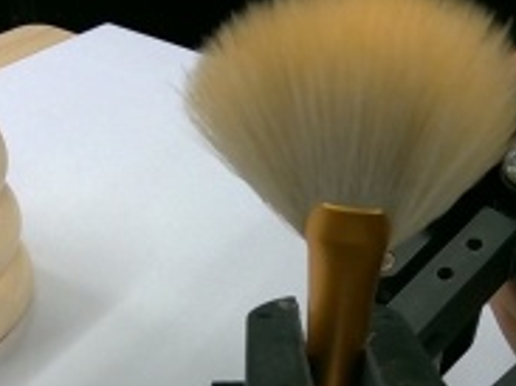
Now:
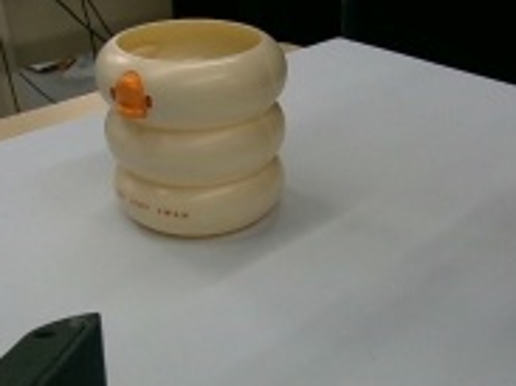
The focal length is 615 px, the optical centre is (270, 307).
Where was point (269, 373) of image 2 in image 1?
out of view
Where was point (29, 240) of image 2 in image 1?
out of view
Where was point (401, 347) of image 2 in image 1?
out of view
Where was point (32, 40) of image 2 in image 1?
out of view
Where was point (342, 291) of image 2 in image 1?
out of view
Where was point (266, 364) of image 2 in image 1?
out of view
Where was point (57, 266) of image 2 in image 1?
out of view
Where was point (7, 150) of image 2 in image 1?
out of view
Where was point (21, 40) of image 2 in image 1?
out of view
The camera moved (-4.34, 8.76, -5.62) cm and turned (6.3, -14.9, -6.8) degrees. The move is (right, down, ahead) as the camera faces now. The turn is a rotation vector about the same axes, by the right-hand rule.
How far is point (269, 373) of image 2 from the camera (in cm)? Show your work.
Same point in image 1: out of view, so can't triangulate
Depth ~ 27.2 cm
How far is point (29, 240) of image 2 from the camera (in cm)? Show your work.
Same point in image 1: out of view, so can't triangulate
Depth ~ 35.4 cm
